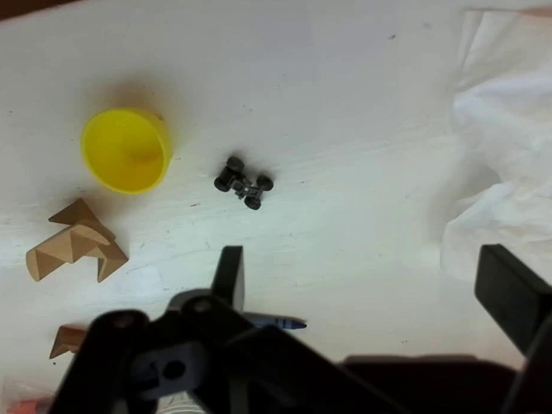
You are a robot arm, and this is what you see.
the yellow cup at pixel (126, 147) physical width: 6.3cm
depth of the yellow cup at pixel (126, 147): 31.5cm
